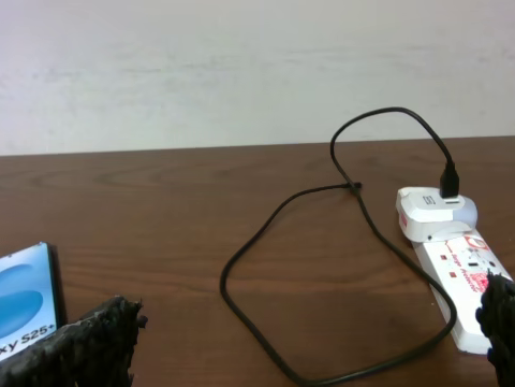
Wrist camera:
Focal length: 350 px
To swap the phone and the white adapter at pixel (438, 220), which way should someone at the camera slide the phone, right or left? Right.
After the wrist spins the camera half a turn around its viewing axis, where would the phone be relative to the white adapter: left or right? Right.
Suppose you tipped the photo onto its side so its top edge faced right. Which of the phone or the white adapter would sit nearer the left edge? The phone.
